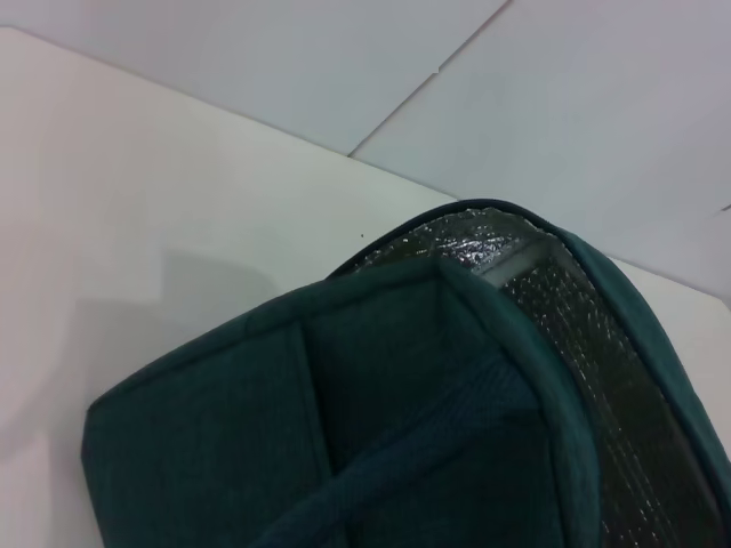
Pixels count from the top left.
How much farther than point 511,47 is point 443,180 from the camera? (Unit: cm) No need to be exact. 12 centimeters
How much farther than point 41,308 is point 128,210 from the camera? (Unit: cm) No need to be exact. 6 centimeters
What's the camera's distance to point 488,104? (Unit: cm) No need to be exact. 48 centimeters
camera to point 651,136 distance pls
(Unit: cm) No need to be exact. 54 centimeters
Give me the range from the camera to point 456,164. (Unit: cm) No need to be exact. 54 centimeters
